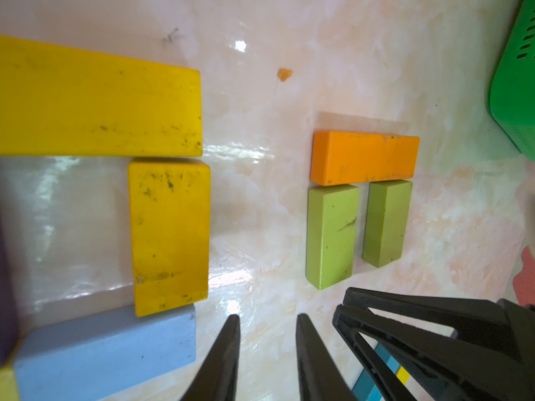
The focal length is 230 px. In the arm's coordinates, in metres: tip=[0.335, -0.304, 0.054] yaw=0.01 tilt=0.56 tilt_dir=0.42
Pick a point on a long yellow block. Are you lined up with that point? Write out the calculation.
Long yellow block: at (73, 101)
Where the gripper would land: (236, 276)
Gap right in the picture ≈ -0.055 m
Gap up in the picture ≈ 0.082 m
Picture right, in the arm's axes = (cos(yaw), sin(yaw)) = (cos(0.01), sin(0.01)) = (1.000, 0.010)
Picture up, in the arm's axes = (-sin(yaw), cos(yaw)) = (-0.010, 1.000)
Move = gap right × picture right + gap up × picture up = -0.055 × (1.000, 0.010) + 0.082 × (-0.010, 1.000) = (-0.056, 0.081) m
Target = tip + move = (0.335, -0.304) + (-0.056, 0.081) = (0.279, -0.223) m
Distance to move = √((-0.056)² + 0.081²) = 0.098 m
Lined up (within 0.02 m)? 0.098 ≥ 0.02, so no
